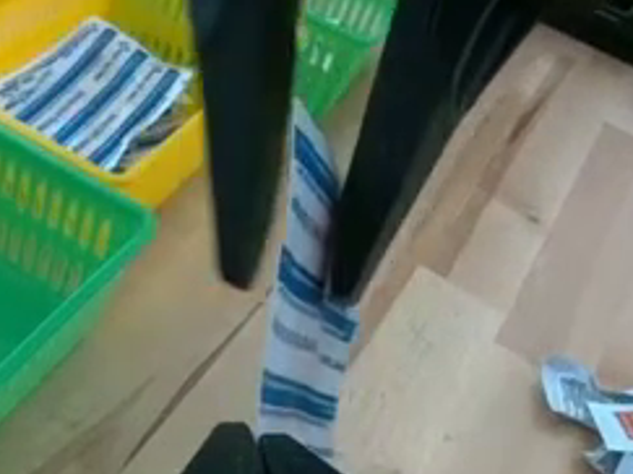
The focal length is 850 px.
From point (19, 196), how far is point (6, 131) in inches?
0.94

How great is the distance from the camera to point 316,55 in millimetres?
428

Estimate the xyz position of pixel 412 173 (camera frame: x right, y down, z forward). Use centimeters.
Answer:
(1.4, -0.9, 13.1)

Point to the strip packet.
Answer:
(287, 404)

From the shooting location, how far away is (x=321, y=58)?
0.428m

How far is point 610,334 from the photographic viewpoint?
398 millimetres

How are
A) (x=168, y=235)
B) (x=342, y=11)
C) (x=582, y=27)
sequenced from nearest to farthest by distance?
(x=168, y=235), (x=342, y=11), (x=582, y=27)

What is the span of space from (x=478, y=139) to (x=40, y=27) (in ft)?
0.778

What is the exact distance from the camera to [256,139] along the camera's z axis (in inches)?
5.25

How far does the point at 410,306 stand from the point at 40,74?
19.3cm

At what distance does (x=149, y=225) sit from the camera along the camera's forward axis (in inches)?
10.96

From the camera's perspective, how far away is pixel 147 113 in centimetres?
38.4

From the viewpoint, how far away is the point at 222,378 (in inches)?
12.33

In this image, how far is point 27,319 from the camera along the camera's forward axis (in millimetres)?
302

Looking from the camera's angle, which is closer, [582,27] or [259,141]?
[259,141]

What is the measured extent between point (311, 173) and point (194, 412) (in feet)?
0.630

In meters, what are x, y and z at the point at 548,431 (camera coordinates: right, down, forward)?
(0.090, 0.077, 0.344)

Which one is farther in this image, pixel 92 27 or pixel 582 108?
pixel 582 108

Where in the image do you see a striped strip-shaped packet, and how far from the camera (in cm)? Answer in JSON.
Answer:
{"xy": [300, 300], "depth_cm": 12.5}
